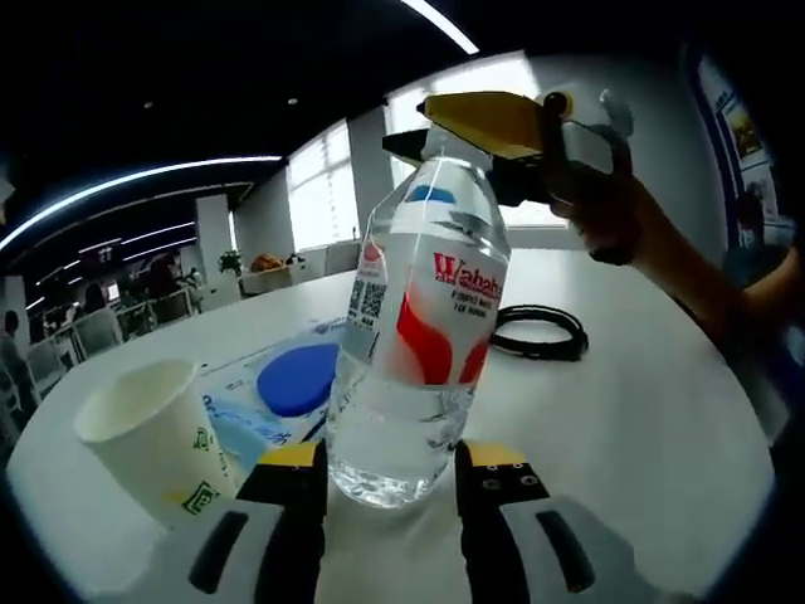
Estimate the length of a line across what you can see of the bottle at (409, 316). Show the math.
Real span ≈ 5.1 cm
Opposite edges: (350, 303), (490, 335)
Span in the image = sqrt((490 - 350)^2 + (335 - 303)^2) = 144 px
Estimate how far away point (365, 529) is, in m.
0.102
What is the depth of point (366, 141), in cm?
304.4
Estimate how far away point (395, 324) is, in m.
0.083
